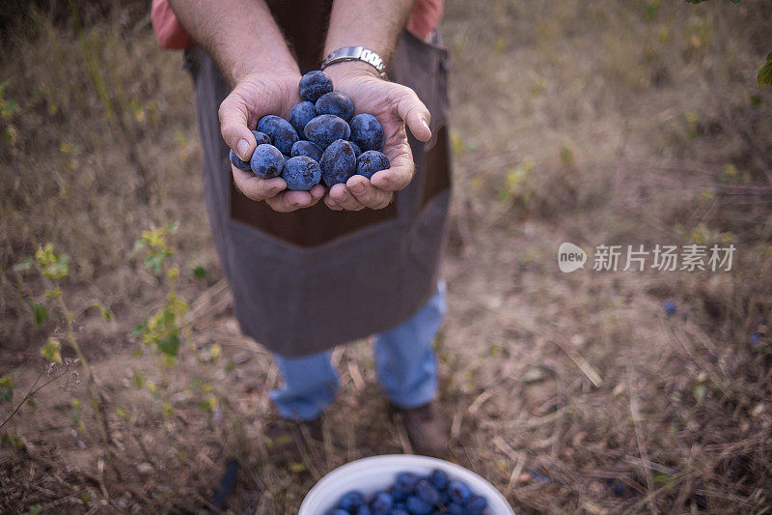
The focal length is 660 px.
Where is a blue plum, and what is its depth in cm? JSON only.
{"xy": [326, 129], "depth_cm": 68.3}
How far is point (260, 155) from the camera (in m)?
0.64
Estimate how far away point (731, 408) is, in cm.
103.5
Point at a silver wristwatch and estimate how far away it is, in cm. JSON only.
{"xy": [356, 57], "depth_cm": 73.5}
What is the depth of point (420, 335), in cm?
95.8
